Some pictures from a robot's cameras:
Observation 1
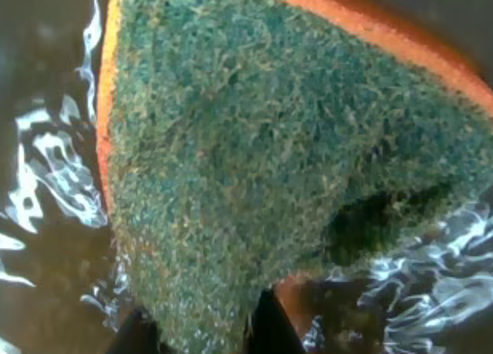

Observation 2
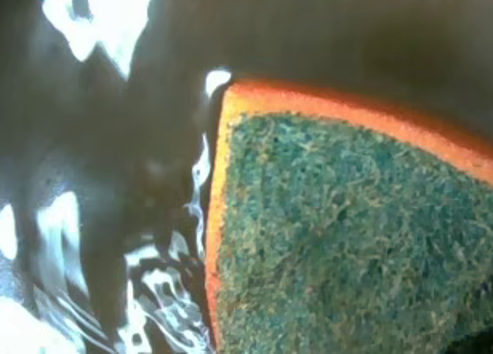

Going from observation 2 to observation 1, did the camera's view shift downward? yes
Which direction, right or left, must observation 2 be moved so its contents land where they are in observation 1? left
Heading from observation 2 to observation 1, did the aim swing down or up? down
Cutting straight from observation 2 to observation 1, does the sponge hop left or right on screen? left
